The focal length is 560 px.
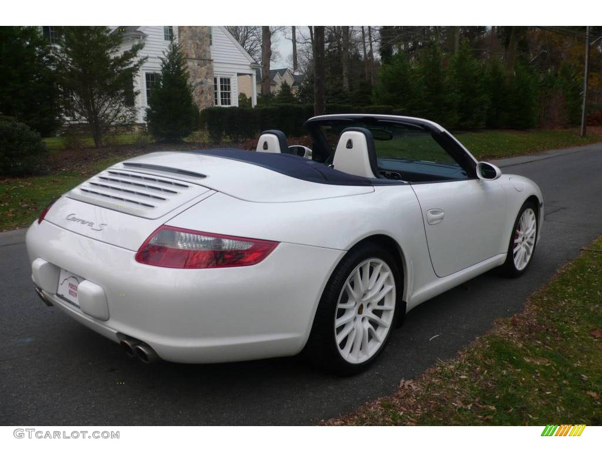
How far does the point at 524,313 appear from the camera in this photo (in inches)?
160

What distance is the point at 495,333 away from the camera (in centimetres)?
370

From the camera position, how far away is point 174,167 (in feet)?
10.5

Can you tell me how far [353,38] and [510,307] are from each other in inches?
1691

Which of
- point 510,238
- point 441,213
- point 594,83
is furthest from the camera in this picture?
point 594,83

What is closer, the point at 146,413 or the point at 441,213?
the point at 146,413

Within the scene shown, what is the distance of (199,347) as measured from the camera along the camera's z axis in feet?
8.36

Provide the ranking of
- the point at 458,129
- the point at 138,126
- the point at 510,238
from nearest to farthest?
the point at 510,238 < the point at 138,126 < the point at 458,129

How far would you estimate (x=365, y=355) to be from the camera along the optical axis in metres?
3.16

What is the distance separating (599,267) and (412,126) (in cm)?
255

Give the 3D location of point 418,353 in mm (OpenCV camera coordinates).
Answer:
(718, 779, 3439)

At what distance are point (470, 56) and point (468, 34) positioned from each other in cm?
2486

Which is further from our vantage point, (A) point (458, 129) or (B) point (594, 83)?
(B) point (594, 83)

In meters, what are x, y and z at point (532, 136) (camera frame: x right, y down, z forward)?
(11.26, -4.35, 27.27)

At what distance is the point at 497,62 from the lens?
30547 millimetres

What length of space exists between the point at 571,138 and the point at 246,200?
95.3ft

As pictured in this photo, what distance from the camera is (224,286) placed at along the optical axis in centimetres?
249

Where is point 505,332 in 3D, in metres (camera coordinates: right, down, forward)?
(1.35, 0.70, 3.71)

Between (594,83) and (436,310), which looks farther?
(594,83)

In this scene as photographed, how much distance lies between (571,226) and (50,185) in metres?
8.68

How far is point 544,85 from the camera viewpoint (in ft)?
116

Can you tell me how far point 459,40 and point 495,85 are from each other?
11.1 m

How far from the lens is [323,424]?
104 inches
